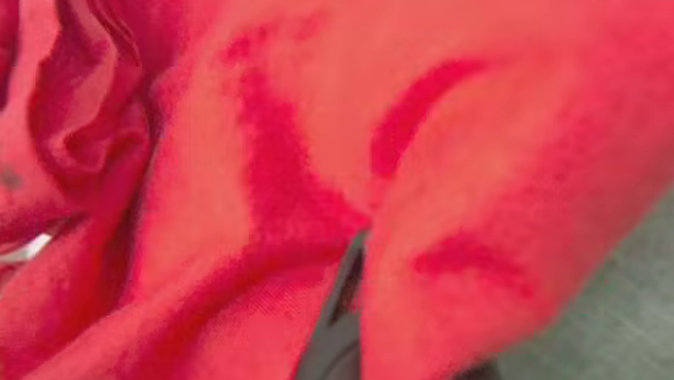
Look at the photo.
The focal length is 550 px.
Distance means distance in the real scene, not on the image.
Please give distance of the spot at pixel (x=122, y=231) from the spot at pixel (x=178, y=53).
5.7 cm
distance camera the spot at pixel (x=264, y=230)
12.9 cm
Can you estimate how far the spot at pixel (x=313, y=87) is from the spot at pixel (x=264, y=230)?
3.6 cm
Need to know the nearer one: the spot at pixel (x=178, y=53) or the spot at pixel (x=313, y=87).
the spot at pixel (x=313, y=87)
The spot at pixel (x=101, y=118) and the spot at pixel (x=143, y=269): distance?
4.5 cm
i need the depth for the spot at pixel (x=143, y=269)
16.0 cm
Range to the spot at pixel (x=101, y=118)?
16.3 cm
